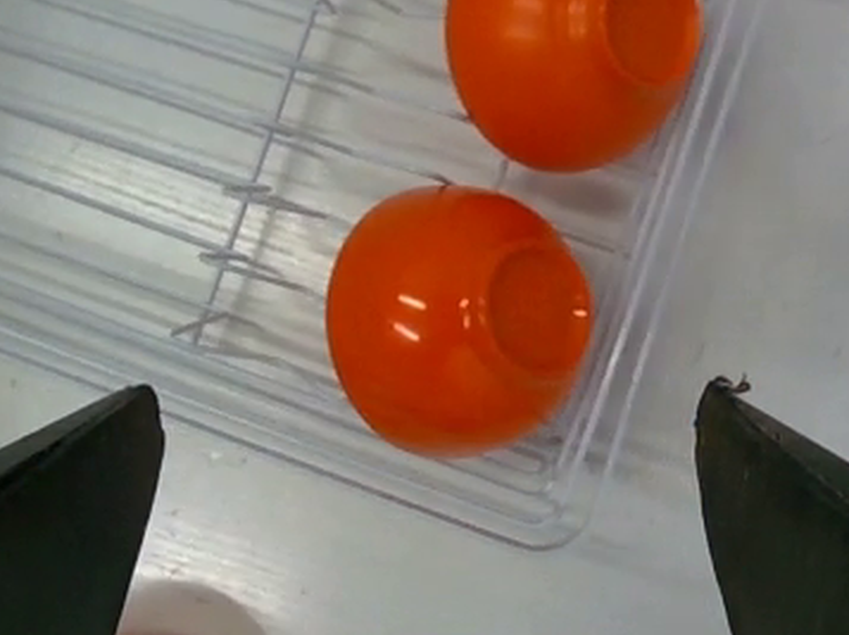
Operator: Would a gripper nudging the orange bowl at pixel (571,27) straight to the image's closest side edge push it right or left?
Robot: right
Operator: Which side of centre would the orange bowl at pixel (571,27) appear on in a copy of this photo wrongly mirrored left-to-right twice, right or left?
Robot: right
